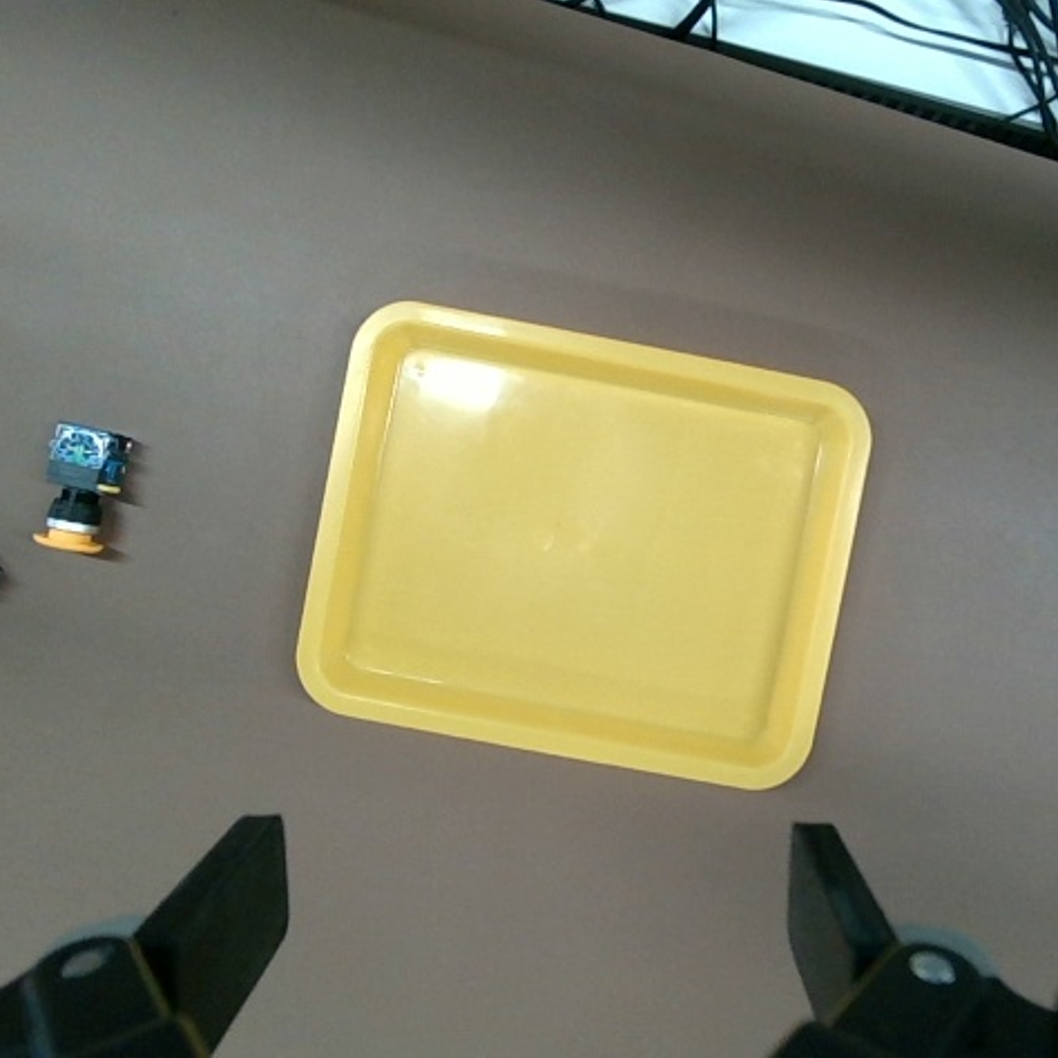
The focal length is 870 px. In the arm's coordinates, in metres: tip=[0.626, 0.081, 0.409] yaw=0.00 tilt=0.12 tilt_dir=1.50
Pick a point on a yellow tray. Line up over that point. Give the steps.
Yellow tray: at (585, 534)
Going straight down, the gripper lands at: (577, 619)
Offset right in the picture ≈ 0.006 m
Offset up in the picture ≈ 0.056 m
Picture right, in the arm's axes = (cos(yaw), sin(yaw)) = (cos(0.00), sin(0.00)) = (1.000, 0.000)
Picture up, in the arm's axes = (-sin(yaw), cos(yaw)) = (0.000, 1.000)
Move = offset right × picture right + offset up × picture up = 0.006 × (1.000, 0.000) + 0.056 × (0.000, 1.000) = (0.006, 0.056) m
Goal = tip + move = (0.626, 0.081) + (0.006, 0.056) = (0.632, 0.137) m
Length of the move = √(0.006² + 0.056²) = 0.056 m
Lined up to begin with (within 0.02 m)? 0.056 ≥ 0.02, so no
